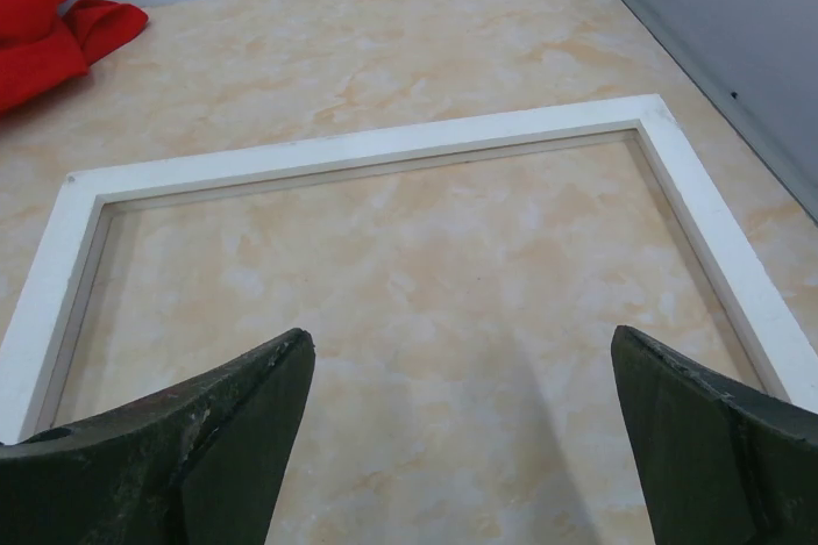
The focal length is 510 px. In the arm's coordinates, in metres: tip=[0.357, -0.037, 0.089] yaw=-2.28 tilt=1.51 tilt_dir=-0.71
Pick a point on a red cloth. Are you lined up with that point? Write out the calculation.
Red cloth: at (42, 48)
Spot straight below the gripper: (472, 428)
Offset right in the picture ≈ -0.273 m
Offset up in the picture ≈ 0.231 m
Picture right, in the arm's axes = (cos(yaw), sin(yaw)) = (cos(-2.28), sin(-2.28)) = (-0.651, -0.759)
Picture up, in the arm's axes = (-sin(yaw), cos(yaw)) = (0.759, -0.651)
Move = offset right × picture right + offset up × picture up = -0.273 × (-0.651, -0.759) + 0.231 × (0.759, -0.651) = (0.353, 0.057) m
New position = tip + move = (0.357, -0.037) + (0.353, 0.057) = (0.710, 0.020) m
Length of the move = √(0.353² + 0.057²) = 0.358 m
Lined up (within 0.02 m)? 0.358 ≥ 0.02, so no
